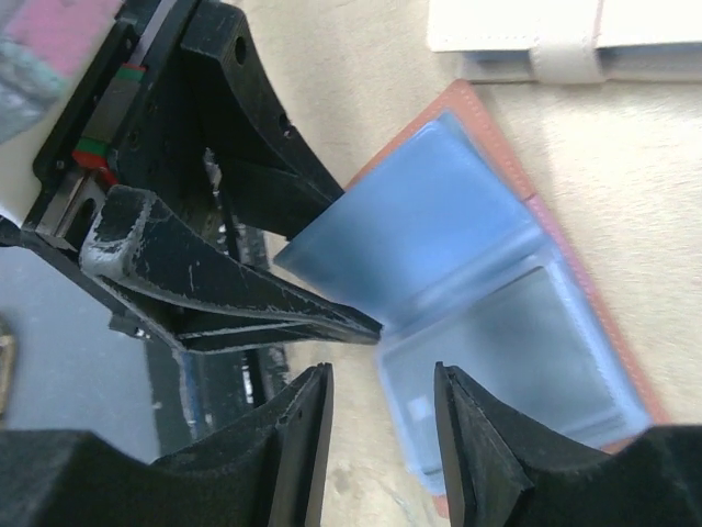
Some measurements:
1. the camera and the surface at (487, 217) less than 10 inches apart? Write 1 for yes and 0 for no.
1
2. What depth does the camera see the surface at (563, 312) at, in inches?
About 6.3 inches
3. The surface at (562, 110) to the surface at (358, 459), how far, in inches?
About 7.4 inches
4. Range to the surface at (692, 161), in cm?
About 14.7 centimetres
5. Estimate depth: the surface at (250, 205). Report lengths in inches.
About 8.1 inches
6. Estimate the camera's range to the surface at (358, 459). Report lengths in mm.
About 243 millimetres
